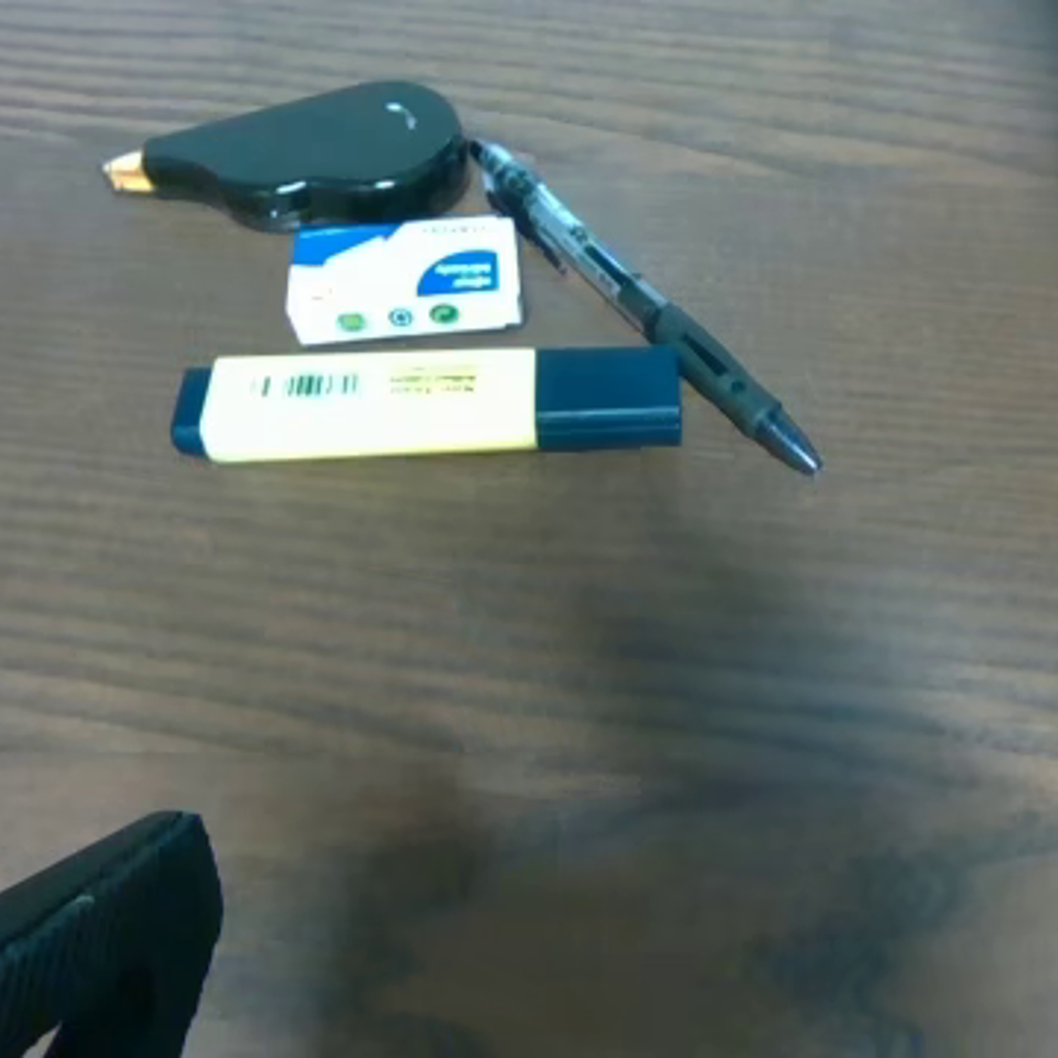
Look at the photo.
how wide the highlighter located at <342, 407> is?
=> roughly 2.5cm
